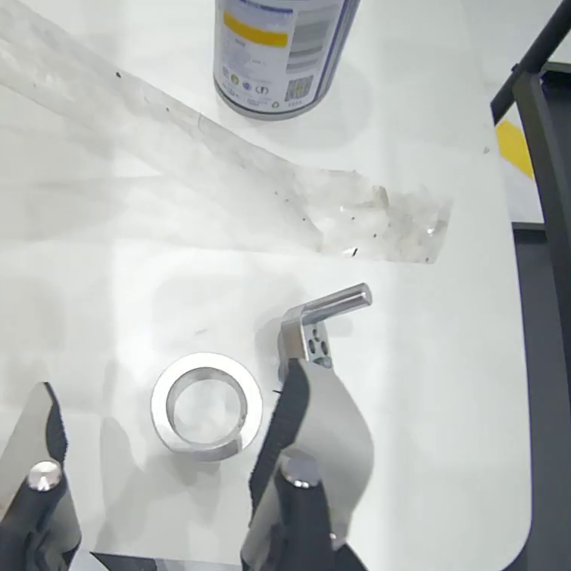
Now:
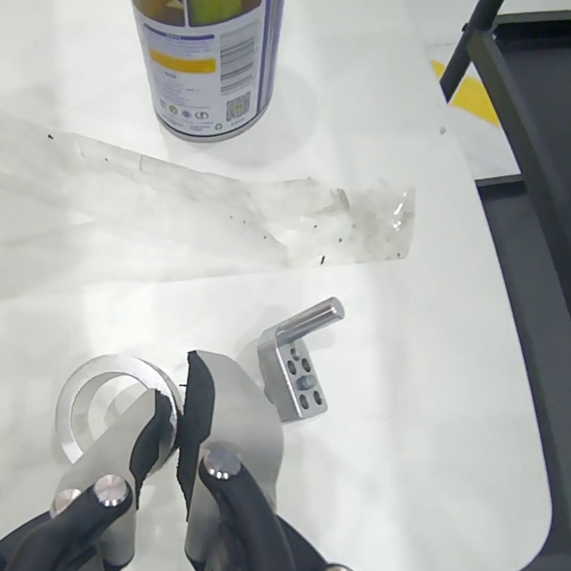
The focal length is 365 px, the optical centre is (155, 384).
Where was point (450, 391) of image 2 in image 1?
[454, 397]
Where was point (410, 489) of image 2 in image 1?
[403, 484]
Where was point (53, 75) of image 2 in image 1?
[116, 27]
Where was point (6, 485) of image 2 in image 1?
[7, 423]
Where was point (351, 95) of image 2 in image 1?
[406, 100]
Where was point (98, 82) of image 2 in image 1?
[160, 42]
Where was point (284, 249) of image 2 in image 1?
[319, 236]
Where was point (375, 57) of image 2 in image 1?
[435, 70]
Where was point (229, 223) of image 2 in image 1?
[270, 201]
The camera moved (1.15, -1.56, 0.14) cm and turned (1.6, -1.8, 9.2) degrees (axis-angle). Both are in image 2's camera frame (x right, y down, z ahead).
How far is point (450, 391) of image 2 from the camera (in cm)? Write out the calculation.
In image 1: (454, 397)
Lens distortion: too large to triangulate
Depth by eye ≈ 15.4 cm
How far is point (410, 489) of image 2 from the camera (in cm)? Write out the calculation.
In image 1: (403, 484)
Lens distortion: too large to triangulate
Depth by eye ≈ 15.3 cm
